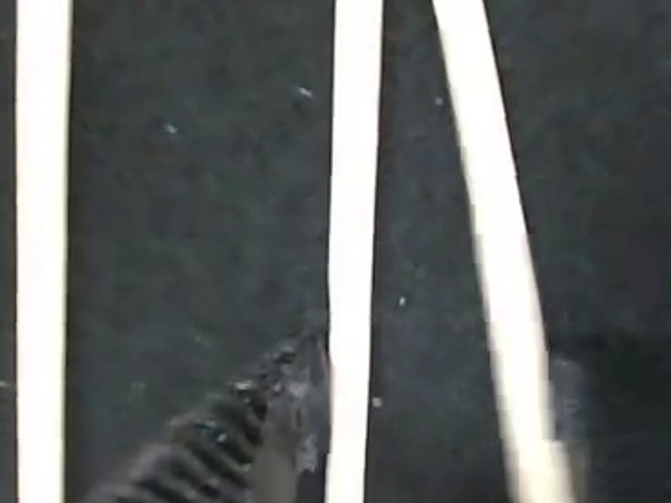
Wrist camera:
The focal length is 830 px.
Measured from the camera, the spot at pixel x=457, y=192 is 11 cm away.
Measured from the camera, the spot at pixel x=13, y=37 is 11 cm away.
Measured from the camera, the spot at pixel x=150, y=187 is 11 cm away.
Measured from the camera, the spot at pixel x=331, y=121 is 11 cm away.
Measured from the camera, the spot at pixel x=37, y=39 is 11 cm away.
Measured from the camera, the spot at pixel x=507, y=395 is 12 cm away.
